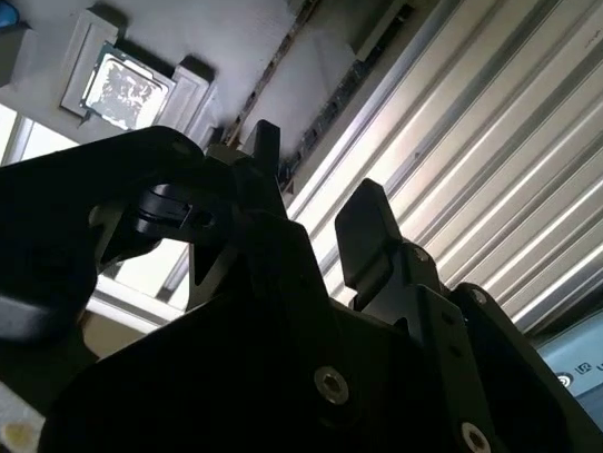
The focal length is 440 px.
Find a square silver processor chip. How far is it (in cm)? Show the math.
Location: (127, 94)
Edge pixels: (92, 74), (161, 112)
Size in the image = √((161 − 92)² + (112 − 74)²) = 79 px
Physical size ≈ 3.6 cm
Depth = focal length × physical size / size in the image = 440 × 3.6 / 79 = 20.1 cm
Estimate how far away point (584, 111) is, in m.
0.24
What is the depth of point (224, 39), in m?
0.21
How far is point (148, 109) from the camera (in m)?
0.22
